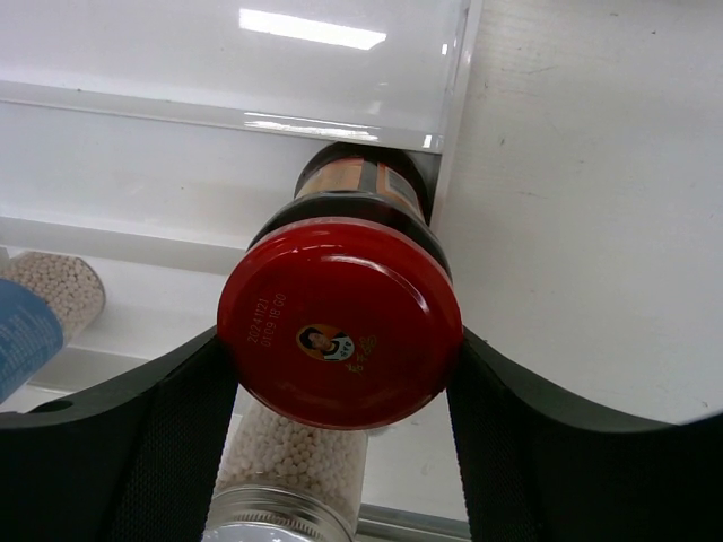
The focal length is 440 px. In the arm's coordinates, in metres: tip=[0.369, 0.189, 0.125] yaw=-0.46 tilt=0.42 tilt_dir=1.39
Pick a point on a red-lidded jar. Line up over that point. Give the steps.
Red-lidded jar: pixel (340, 321)
Going straight down, the gripper lands at: (343, 326)
Offset right in the picture: about 0.004 m
Offset up in the picture: about 0.021 m
Picture right, in the arm's axes = (cos(yaw), sin(yaw)) = (cos(-0.46), sin(-0.46)) = (0.896, -0.444)
Picture up, in the arm's axes = (-sin(yaw), cos(yaw)) = (0.444, 0.896)
Move = offset right * picture right + offset up * picture up = 0.004 * (0.896, -0.444) + 0.021 * (0.444, 0.896) = (0.013, 0.017) m
Goal = tip + move = (0.369, 0.189) + (0.013, 0.017) = (0.382, 0.206) m
Distance to move = sqrt(0.013^2 + 0.017^2) = 0.021 m
Already lined up (within 0.02 m)? 0.021 >= 0.02, so no
